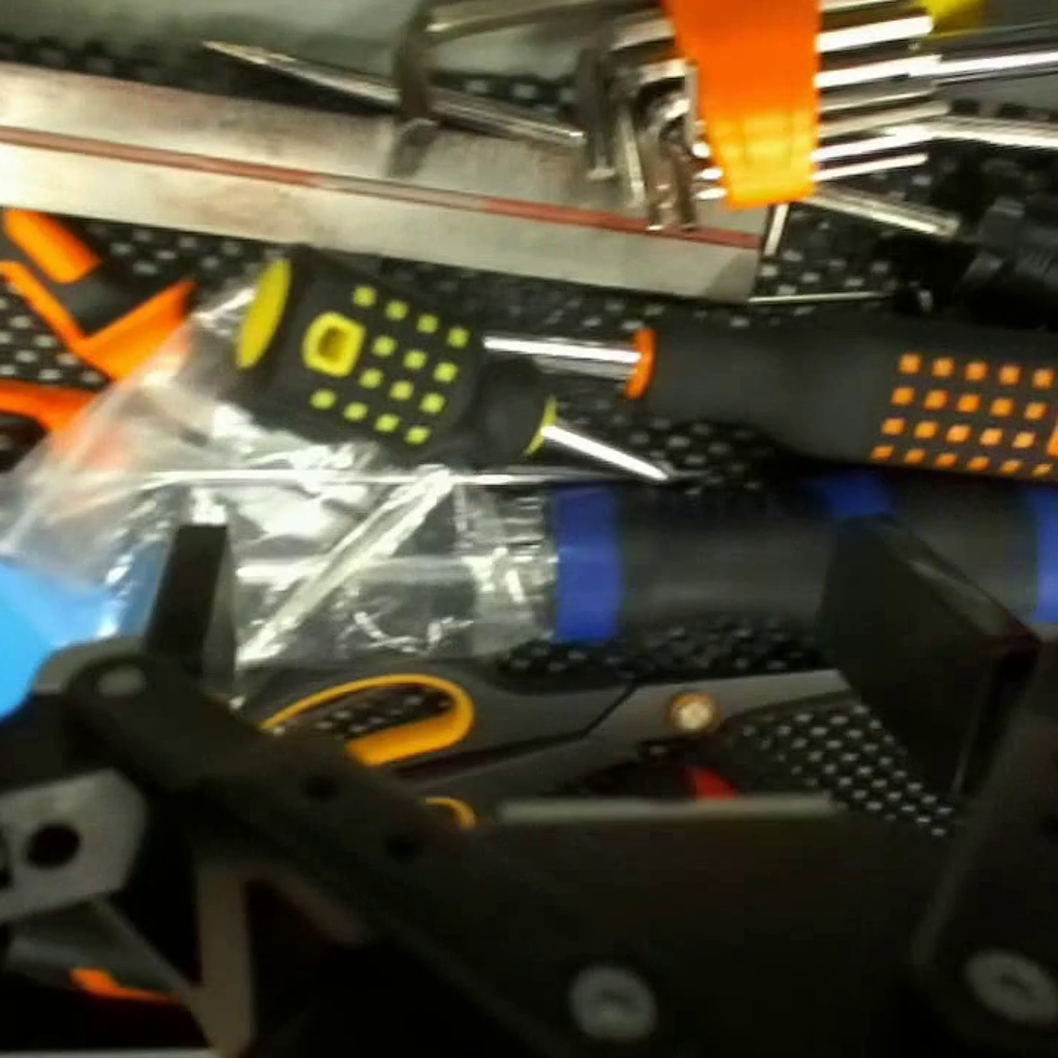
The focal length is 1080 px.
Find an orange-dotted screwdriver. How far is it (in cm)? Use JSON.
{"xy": [808, 388], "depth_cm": 25.6}
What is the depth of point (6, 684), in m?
0.267
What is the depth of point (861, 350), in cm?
25.1
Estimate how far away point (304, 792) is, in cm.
8.9
